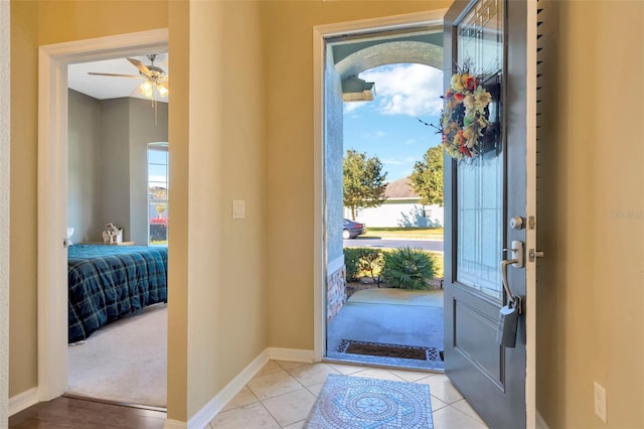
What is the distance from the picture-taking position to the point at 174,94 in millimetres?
1726

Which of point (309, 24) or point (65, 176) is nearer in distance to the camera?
point (65, 176)

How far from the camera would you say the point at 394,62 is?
444 centimetres

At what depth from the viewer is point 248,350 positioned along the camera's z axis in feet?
7.80

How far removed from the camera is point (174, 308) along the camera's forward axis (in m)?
1.72

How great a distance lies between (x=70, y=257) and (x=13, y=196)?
1809 mm

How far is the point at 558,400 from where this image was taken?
157cm

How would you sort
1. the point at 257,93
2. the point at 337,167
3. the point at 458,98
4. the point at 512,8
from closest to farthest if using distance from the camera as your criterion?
the point at 512,8
the point at 458,98
the point at 257,93
the point at 337,167

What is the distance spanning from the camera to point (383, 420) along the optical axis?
187cm

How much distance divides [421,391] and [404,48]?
341 centimetres

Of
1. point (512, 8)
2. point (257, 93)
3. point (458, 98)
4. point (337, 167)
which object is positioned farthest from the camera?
point (337, 167)

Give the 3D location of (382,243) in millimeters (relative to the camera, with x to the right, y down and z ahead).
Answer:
(919, 433, 5242)

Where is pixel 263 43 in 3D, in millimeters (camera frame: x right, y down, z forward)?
(-455, -1319, 2686)

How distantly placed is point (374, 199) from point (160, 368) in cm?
359

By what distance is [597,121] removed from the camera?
1.31 metres

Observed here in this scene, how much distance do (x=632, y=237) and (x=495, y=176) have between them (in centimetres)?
69

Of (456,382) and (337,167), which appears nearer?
(456,382)

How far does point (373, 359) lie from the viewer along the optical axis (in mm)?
2627

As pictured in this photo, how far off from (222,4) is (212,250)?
146 cm

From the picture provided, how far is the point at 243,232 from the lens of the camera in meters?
2.33

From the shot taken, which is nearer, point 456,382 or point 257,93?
point 456,382

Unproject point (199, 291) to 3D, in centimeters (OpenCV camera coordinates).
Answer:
(-64, 40, 182)

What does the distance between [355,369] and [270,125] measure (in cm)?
192
